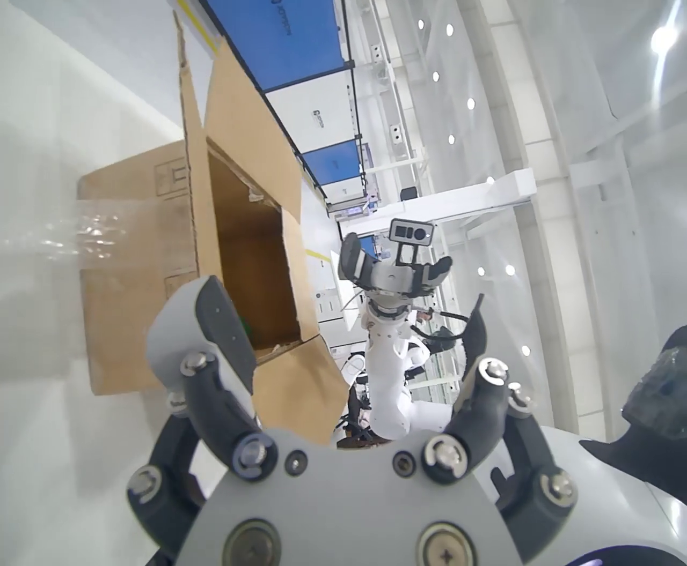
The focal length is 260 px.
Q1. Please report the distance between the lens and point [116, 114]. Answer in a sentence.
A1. Seen from the camera, point [116, 114] lies at a depth of 12.6 in.

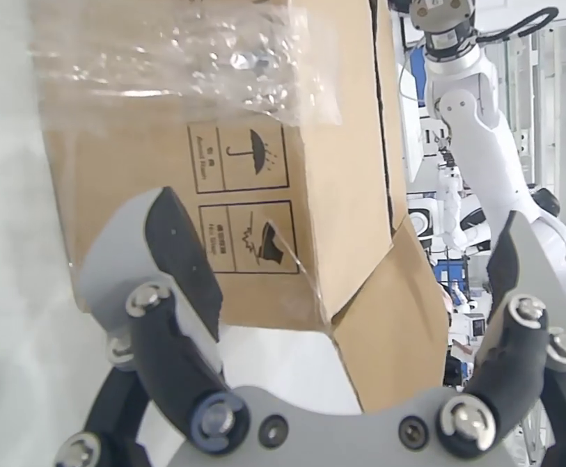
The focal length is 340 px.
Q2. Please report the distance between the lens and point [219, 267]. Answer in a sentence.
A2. Seen from the camera, point [219, 267] lies at a depth of 6.8 in.

